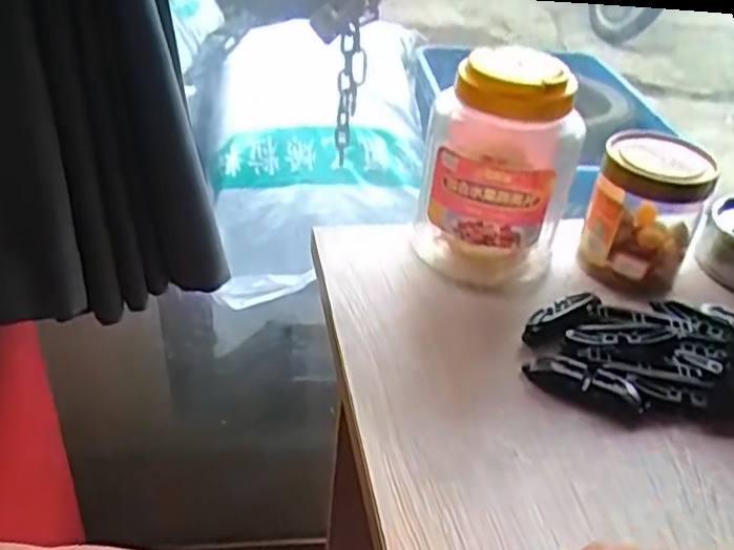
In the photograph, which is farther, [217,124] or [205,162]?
[217,124]

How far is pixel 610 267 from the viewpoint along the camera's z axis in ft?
1.97

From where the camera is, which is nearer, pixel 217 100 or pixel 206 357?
pixel 206 357

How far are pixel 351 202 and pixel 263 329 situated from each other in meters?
0.25

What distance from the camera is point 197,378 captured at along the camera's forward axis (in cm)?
121.0

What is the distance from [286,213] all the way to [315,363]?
11.35 inches

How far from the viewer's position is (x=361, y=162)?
123.8cm

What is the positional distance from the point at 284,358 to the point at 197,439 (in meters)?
0.28

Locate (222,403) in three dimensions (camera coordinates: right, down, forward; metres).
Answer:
(-0.256, 0.227, 1.297)

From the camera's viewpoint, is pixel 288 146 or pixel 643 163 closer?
pixel 643 163

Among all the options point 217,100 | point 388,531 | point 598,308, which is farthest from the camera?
point 217,100

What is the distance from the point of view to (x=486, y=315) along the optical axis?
1.837 ft

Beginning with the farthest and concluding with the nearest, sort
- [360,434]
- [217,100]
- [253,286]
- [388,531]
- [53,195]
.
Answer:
[217,100]
[253,286]
[53,195]
[360,434]
[388,531]

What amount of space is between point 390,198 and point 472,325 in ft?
2.34

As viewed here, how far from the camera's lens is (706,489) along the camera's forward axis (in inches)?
17.30

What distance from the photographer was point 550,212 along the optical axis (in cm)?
58.2

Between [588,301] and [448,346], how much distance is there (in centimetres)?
11.2

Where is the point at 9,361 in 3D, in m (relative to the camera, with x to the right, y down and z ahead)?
(-0.353, 0.086, 0.727)

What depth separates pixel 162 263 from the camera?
68.9 cm

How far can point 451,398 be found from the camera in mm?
508

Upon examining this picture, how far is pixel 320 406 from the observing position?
1.40 m

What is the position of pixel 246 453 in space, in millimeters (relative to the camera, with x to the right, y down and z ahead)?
(-238, 353, 1450)
